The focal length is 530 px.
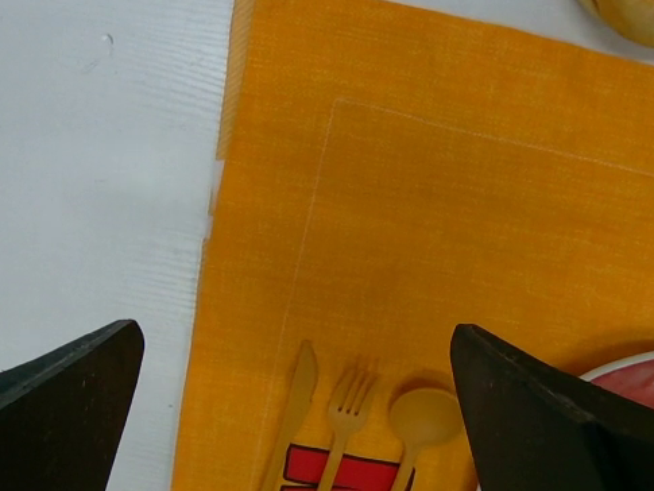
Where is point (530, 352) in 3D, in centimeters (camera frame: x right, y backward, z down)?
(10.9, -28.2, 5.8)

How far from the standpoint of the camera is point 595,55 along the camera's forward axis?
25.2cm

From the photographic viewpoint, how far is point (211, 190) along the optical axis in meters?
0.270

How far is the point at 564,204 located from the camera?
26.6 centimetres

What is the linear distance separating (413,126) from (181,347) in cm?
17.0

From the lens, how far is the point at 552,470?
0.087 metres

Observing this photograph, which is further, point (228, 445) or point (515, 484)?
point (228, 445)

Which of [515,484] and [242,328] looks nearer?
[515,484]

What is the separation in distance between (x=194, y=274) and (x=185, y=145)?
67 mm

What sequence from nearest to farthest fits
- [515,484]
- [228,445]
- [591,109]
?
1. [515,484]
2. [591,109]
3. [228,445]

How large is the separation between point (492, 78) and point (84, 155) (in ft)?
0.674

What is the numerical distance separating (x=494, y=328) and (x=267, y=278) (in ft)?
0.405

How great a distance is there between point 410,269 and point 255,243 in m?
0.082

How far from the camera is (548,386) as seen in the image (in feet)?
0.313

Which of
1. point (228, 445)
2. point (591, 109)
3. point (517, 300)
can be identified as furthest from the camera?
point (228, 445)

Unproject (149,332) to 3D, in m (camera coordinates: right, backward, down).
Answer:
(-0.099, -0.287, 0.048)

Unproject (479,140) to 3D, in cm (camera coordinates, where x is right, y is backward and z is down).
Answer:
(7.4, -26.1, -5.1)

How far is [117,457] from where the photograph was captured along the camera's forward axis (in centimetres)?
30.5

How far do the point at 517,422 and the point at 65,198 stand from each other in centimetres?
25.1

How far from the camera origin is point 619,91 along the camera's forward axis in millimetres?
255

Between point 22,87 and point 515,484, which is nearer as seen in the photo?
point 515,484

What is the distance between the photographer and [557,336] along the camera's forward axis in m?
0.280

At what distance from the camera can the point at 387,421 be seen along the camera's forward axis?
0.963ft
